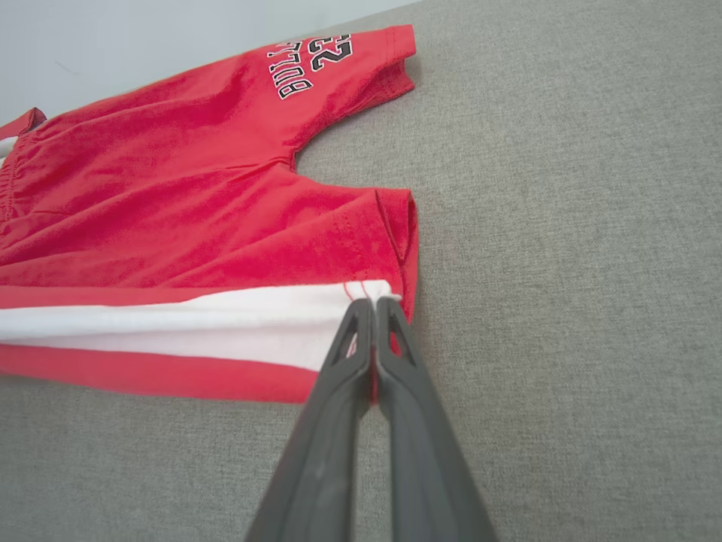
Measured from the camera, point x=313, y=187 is 191 mm away.
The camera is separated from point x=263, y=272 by 174 mm.
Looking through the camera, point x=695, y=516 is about 106 mm away.
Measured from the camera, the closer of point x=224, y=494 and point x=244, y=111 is point x=224, y=494.
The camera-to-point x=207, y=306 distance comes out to 138 mm.
